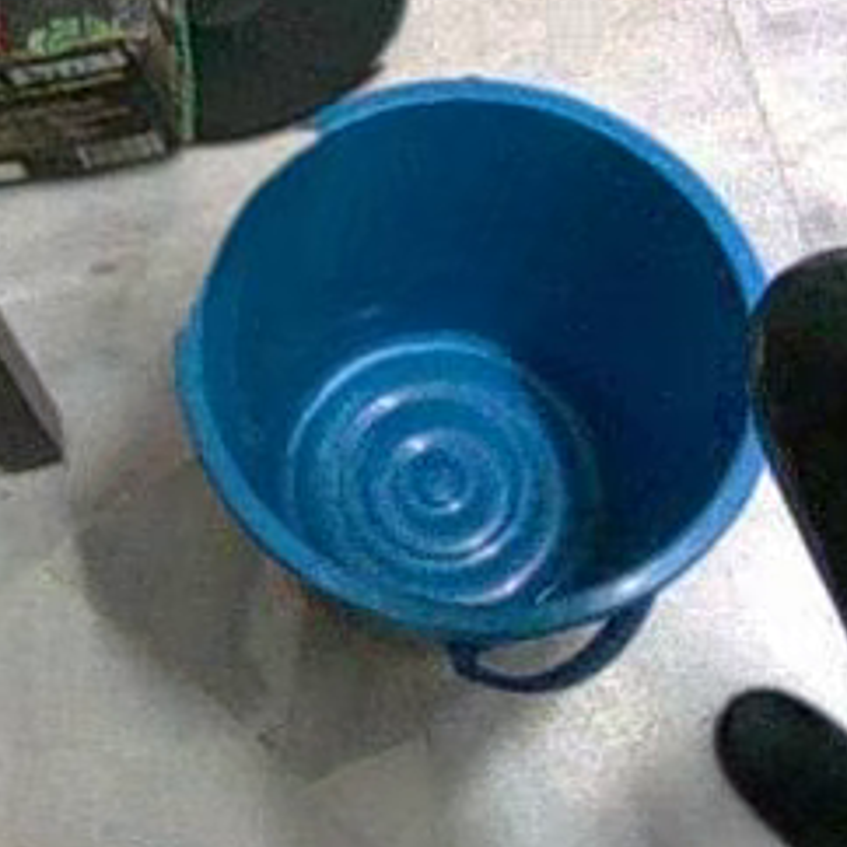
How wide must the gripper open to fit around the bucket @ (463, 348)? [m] about 0.265 m
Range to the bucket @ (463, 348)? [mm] about 867 mm
